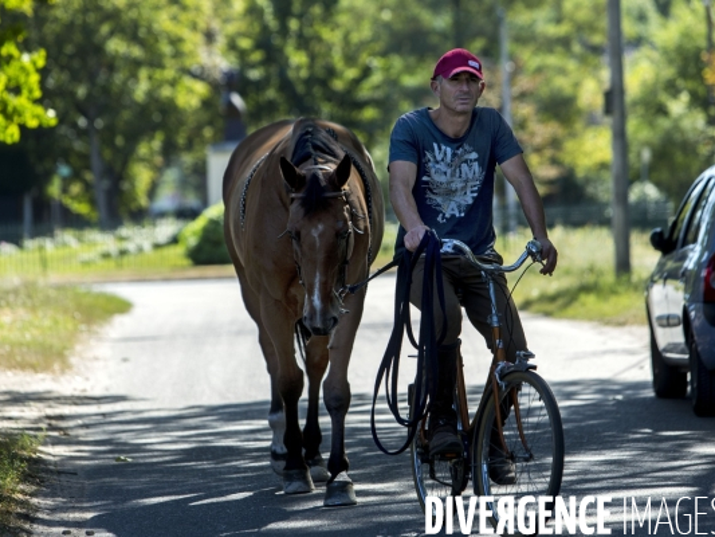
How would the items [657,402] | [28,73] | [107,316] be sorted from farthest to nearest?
1. [107,316]
2. [28,73]
3. [657,402]

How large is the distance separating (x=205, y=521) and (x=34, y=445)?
5.02m

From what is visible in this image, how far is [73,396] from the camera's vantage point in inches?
1018

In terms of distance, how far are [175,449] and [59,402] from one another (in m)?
5.92

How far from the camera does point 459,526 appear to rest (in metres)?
13.0

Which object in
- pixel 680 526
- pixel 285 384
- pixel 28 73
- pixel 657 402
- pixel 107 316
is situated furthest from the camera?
pixel 107 316

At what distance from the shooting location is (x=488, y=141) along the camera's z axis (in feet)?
43.9

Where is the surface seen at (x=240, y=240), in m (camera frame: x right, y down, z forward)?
(-0.70, -0.16, 17.80)

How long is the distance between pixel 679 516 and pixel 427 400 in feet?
4.06

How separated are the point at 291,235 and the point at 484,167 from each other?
0.95 metres

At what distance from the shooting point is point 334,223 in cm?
1357

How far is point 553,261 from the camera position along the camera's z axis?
12.6 m

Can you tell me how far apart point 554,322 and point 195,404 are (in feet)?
50.9

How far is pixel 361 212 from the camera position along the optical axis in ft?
48.0

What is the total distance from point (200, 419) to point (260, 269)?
247 inches

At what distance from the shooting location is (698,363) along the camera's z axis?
19302mm

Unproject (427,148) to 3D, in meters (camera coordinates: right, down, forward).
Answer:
(0.31, -0.53, 13.30)

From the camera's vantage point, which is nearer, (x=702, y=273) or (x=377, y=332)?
(x=702, y=273)

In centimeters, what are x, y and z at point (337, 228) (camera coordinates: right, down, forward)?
(-9, -18, 1356)

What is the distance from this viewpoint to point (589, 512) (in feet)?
43.7

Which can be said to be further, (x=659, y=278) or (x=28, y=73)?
(x=28, y=73)

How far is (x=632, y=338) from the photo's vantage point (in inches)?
1320

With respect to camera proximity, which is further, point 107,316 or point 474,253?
point 107,316
